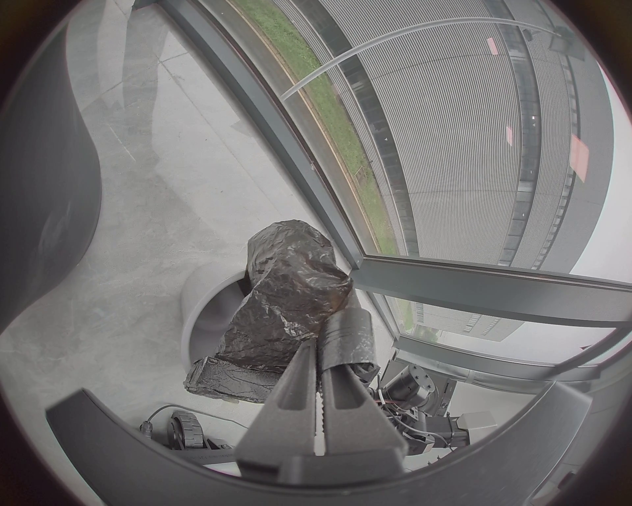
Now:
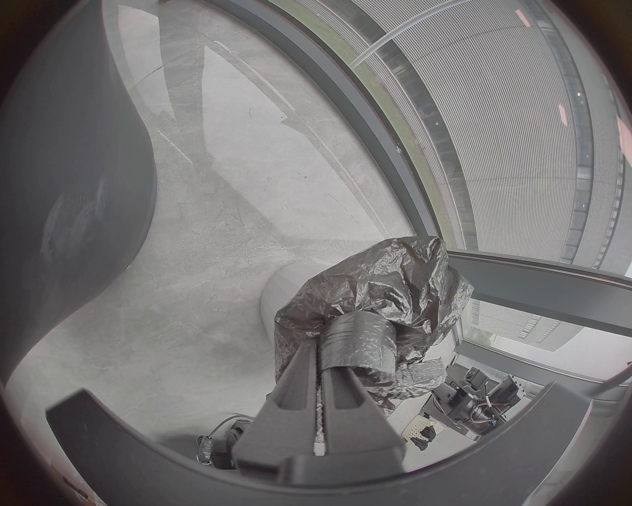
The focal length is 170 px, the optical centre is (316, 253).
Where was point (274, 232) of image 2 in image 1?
[193, 238]
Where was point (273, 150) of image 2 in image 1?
[195, 168]
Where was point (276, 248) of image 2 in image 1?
[194, 251]
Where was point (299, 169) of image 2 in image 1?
[217, 185]
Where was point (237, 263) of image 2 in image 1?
[162, 263]
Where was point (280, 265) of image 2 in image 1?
[198, 265]
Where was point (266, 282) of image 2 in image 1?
[186, 280]
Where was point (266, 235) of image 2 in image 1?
[185, 240]
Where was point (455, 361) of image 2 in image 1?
[397, 355]
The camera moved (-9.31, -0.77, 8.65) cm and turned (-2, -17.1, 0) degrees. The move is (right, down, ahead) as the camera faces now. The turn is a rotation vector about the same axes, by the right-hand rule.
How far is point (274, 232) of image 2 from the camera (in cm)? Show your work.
In image 1: (193, 238)
Lens distortion: too large to triangulate
Estimated depth ≈ 32.2 cm
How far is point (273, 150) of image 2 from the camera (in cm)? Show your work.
In image 1: (195, 168)
Lens distortion: too large to triangulate
Estimated depth ≈ 29.7 cm
